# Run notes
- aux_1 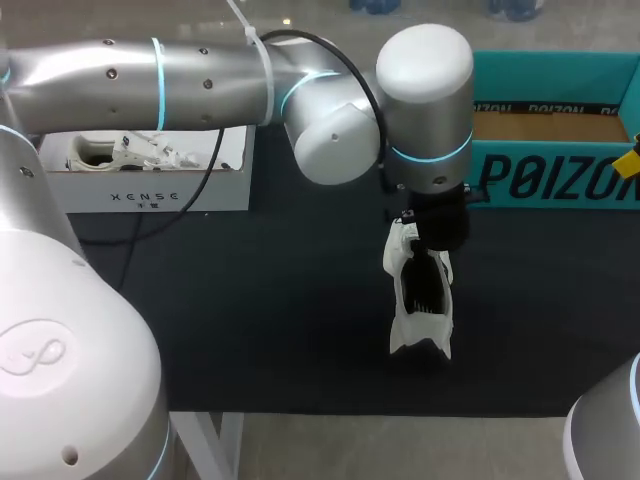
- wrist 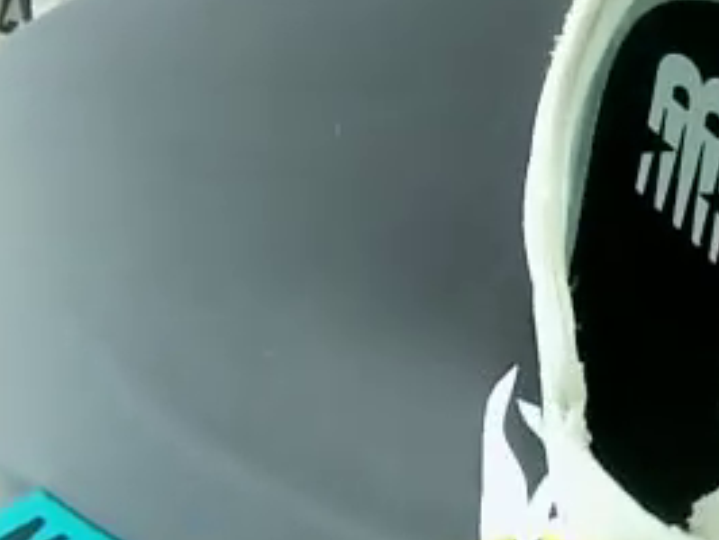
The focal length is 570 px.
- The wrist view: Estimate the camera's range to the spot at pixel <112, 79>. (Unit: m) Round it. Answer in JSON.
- {"estimate_m": 0.33}
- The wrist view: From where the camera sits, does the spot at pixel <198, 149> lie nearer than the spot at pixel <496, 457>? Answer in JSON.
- {"estimate": false}
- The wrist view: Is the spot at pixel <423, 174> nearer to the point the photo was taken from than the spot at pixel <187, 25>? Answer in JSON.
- {"estimate": true}
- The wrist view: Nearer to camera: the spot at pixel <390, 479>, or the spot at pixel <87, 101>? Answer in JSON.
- {"estimate": "spot at pixel <390, 479>"}
